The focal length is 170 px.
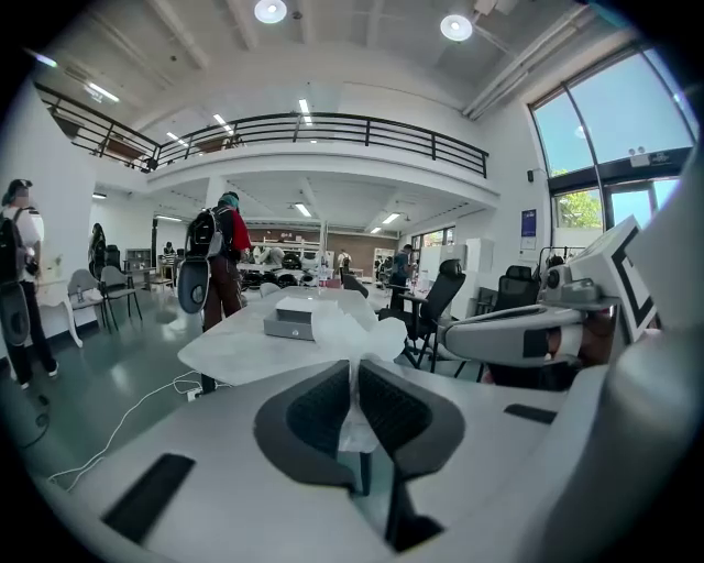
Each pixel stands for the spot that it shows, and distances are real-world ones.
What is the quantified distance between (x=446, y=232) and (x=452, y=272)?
3.782 m

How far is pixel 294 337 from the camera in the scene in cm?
53.4

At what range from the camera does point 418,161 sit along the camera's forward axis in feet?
7.561

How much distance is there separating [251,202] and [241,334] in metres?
5.056

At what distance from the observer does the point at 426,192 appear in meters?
2.740

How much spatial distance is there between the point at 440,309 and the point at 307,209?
13.617 feet

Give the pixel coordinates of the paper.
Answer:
(362, 337)

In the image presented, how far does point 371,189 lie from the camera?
341.9 cm

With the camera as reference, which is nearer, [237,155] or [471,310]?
[237,155]

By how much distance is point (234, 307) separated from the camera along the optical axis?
128.7 cm

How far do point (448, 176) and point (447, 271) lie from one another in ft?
6.929

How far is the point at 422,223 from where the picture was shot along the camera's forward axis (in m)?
5.188

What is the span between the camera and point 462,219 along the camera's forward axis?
355.8 centimetres

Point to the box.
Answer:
(289, 320)

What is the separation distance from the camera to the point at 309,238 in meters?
5.316

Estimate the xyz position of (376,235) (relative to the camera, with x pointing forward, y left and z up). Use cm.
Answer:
(560.9, -87.4, 156.7)

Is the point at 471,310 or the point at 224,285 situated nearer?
the point at 224,285

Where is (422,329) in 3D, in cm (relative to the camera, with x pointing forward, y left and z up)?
(132.8, -61.1, -41.6)

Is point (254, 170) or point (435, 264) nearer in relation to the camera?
point (254, 170)
